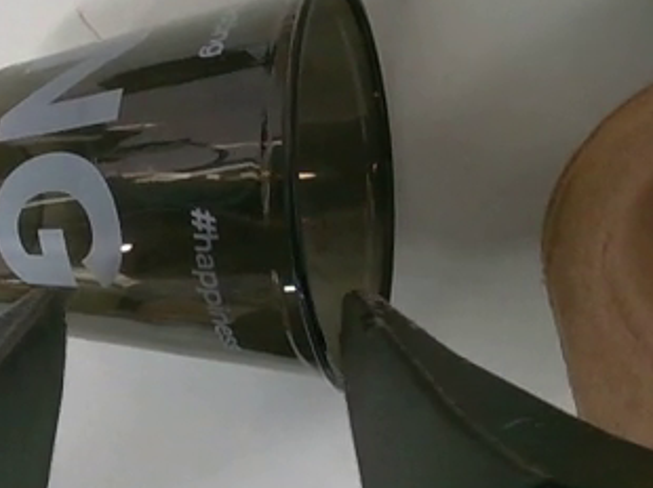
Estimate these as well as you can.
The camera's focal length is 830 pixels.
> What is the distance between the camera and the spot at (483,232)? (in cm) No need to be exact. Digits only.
22
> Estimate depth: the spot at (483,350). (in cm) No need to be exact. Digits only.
23
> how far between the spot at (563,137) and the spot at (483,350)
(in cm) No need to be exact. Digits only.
6
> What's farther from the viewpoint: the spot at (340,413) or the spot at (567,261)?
spot at (340,413)
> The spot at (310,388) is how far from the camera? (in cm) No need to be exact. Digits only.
23
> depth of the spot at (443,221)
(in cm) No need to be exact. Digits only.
22
